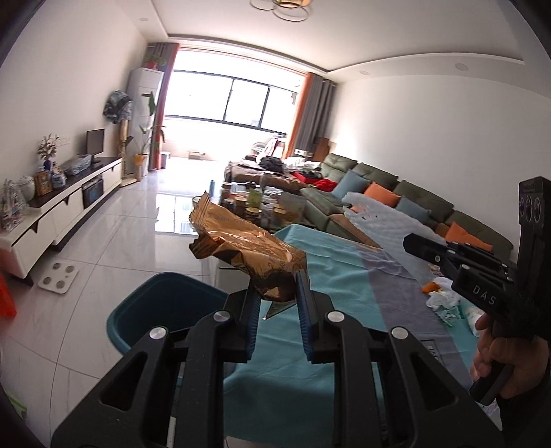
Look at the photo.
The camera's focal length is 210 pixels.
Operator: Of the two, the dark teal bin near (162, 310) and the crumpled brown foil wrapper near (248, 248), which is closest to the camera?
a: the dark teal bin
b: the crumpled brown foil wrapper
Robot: b
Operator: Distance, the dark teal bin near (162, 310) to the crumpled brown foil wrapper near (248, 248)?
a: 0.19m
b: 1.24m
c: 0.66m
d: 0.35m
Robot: d
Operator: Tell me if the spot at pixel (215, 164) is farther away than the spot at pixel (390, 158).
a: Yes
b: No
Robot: a
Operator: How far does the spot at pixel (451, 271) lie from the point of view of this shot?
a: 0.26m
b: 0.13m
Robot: b
